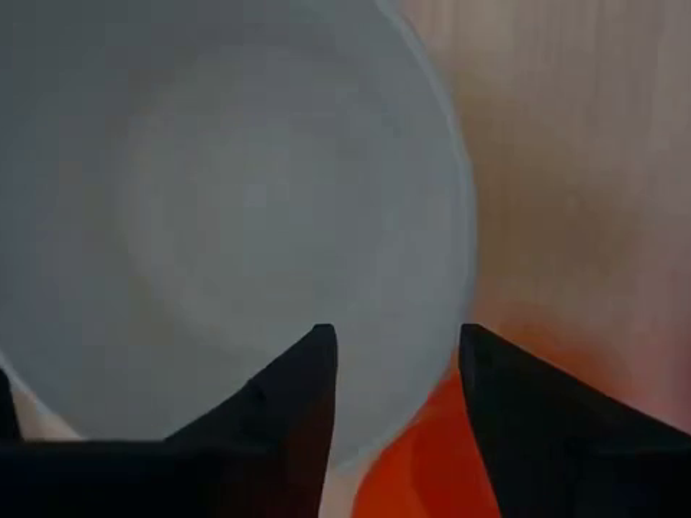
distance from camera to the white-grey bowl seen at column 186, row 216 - 19.7 cm
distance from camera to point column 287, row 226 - 19.0 cm
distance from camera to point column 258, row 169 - 18.7 cm
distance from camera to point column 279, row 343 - 20.2 cm
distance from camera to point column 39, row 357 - 16.4 cm
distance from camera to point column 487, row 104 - 15.9 cm
